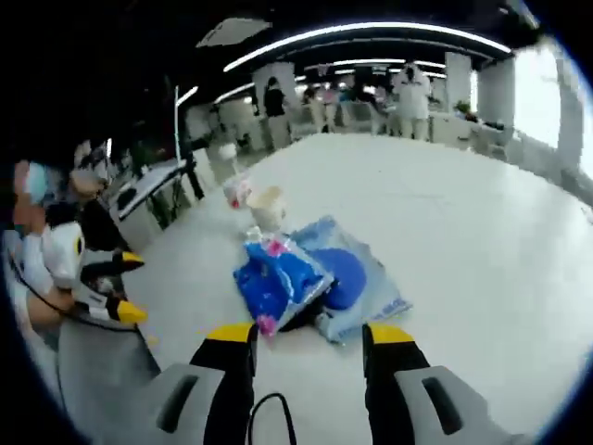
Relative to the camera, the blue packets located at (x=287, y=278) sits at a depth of 0.219 meters.
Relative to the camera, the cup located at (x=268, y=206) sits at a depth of 0.314 meters.
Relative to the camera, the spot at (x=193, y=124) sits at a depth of 3.611 meters.
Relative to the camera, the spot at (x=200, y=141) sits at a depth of 3.947 meters.
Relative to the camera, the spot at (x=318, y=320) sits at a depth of 0.218 meters.
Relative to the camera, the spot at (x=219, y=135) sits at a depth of 4.082 meters.
